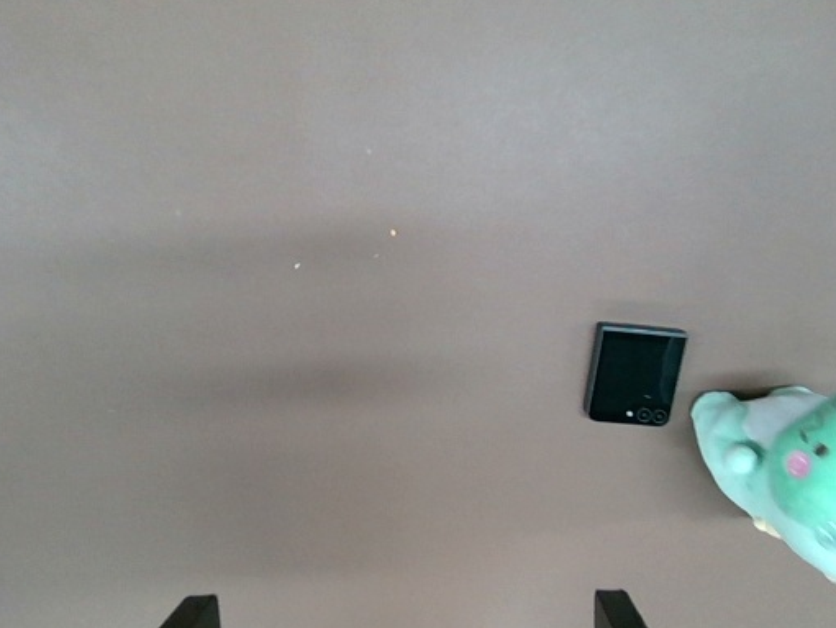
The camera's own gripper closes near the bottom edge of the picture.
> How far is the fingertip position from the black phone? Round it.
16 inches
